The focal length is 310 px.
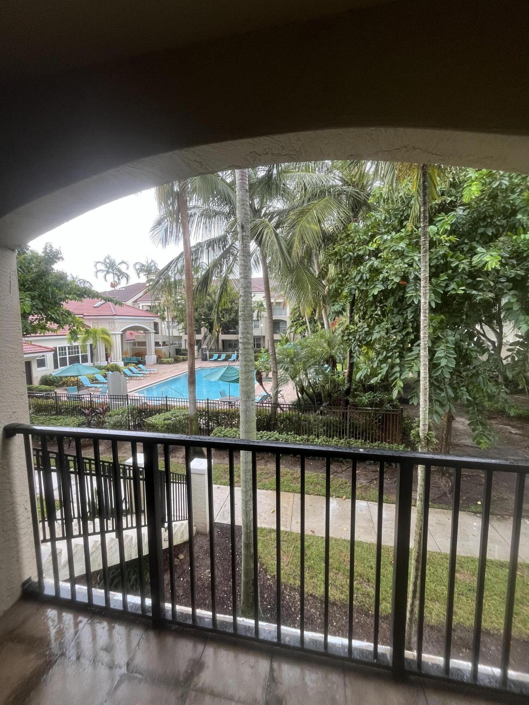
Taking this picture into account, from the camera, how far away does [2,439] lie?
1451 mm

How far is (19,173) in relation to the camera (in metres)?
1.24

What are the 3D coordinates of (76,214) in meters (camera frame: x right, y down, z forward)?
(-0.86, -0.63, 1.43)

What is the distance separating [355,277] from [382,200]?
125 centimetres

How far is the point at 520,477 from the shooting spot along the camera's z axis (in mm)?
1037

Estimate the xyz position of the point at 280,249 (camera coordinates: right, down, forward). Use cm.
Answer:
(31, -201, 612)

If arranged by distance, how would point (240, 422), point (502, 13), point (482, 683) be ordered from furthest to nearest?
1. point (240, 422)
2. point (482, 683)
3. point (502, 13)

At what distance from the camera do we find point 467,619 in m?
2.87

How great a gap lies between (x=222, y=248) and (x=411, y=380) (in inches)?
199

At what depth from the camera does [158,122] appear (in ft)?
3.69

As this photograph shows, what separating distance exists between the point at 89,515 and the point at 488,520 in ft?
13.5

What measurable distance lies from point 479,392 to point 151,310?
984 cm

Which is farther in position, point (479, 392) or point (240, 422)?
point (479, 392)

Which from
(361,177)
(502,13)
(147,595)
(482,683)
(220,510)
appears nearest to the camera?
(502,13)

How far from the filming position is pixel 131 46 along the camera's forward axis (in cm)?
109

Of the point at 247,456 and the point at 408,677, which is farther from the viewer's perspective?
the point at 247,456

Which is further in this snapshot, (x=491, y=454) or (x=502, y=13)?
(x=491, y=454)

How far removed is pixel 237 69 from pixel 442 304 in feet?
12.5

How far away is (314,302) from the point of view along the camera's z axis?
7047 millimetres

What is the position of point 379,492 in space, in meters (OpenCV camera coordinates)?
(0.44, 0.53, 1.19)

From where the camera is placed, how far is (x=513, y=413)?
13.8ft

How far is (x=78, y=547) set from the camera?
9.21 feet

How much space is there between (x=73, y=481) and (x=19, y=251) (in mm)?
3851
